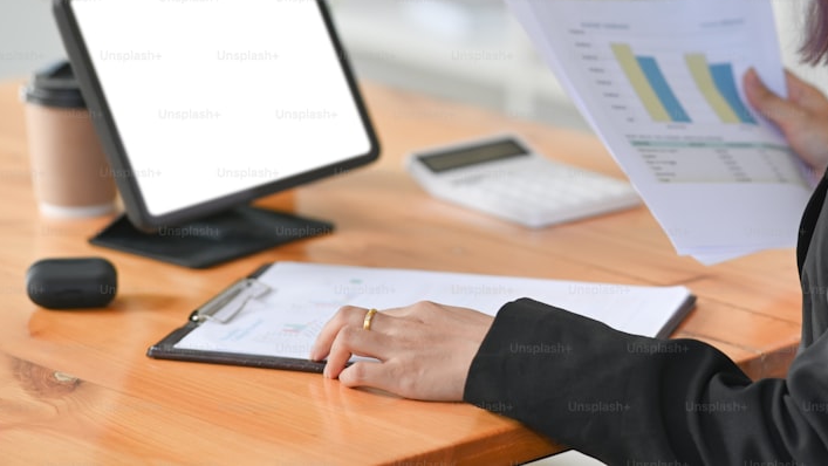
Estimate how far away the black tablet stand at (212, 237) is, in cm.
249.8
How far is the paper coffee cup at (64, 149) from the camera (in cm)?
254.9
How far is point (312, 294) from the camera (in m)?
2.37
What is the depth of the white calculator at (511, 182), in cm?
262.8
